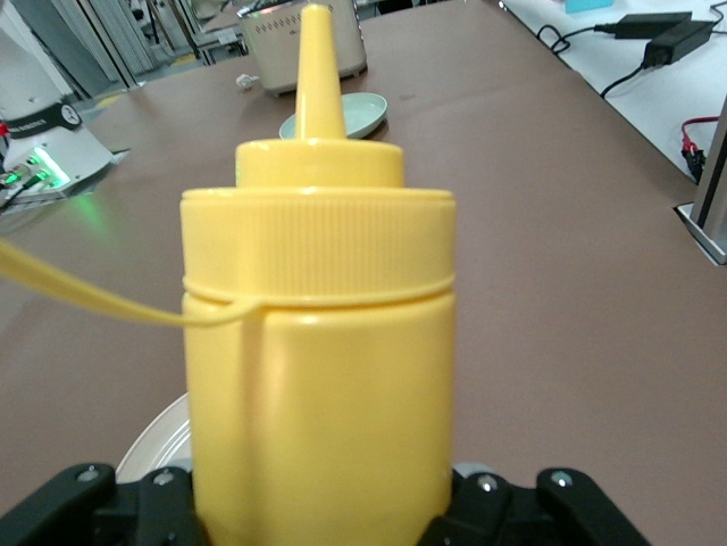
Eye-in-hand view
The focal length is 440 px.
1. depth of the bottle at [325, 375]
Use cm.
The bottle at [325, 375] sits about 7.5cm away.
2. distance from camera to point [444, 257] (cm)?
Roughly 8.4cm.
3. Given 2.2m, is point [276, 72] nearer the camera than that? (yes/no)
Yes
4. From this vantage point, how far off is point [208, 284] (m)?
Approximately 0.079m.
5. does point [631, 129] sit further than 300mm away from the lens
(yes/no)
Yes
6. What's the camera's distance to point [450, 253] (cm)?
Its depth is about 8.5cm.
